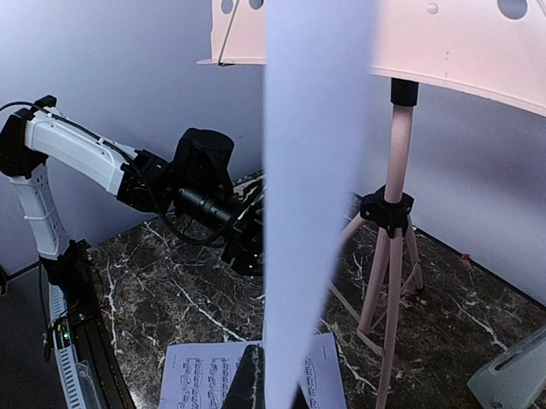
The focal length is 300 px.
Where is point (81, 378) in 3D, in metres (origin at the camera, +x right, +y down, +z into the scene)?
(-0.348, 0.322, 0.409)

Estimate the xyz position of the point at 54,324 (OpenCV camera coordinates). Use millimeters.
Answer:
(-479, 266, 504)

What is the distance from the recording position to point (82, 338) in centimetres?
48.4

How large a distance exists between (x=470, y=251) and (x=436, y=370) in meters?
0.318

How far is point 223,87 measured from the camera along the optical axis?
0.840 metres

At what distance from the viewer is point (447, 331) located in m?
0.452

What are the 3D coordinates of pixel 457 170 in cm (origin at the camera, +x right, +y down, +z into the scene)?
(39.6, -7.2, 55.8)

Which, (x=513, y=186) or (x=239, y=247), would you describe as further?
(x=513, y=186)

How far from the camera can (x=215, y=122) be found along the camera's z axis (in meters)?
0.872

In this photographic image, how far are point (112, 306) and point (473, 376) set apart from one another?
2.309 feet

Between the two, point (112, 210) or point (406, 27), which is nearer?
point (406, 27)

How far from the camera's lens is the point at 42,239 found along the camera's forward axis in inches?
17.91

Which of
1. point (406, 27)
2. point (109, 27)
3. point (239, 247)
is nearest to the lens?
point (406, 27)

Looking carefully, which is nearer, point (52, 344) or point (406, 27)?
point (406, 27)

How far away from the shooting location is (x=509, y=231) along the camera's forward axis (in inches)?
19.34

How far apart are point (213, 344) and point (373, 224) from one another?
0.465 meters

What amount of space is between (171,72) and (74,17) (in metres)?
0.305

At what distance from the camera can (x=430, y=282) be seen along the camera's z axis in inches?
21.58

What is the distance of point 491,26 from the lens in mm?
120

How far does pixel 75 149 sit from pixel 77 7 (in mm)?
451

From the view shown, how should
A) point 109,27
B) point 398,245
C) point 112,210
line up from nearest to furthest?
point 398,245
point 109,27
point 112,210

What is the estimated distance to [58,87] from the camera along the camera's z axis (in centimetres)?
55.5

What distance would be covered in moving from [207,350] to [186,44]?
74.1cm
